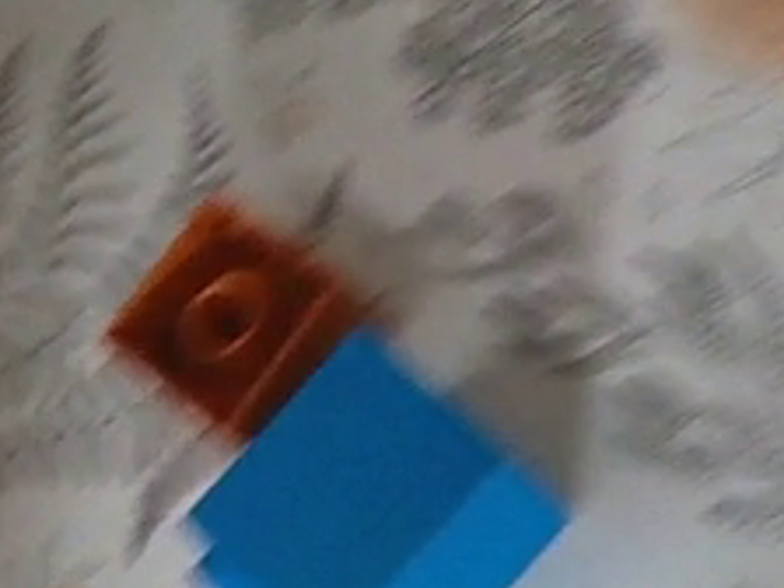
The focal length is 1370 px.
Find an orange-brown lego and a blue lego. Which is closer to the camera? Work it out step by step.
Orange-brown lego: at (239, 313), depth ≈ 22.0 cm
Blue lego: at (369, 516), depth ≈ 18.3 cm
Depths: 18.3 < 22.0
Closer to the camera: blue lego
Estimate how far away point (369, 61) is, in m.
0.252
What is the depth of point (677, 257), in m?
0.215
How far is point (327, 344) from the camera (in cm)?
21.3
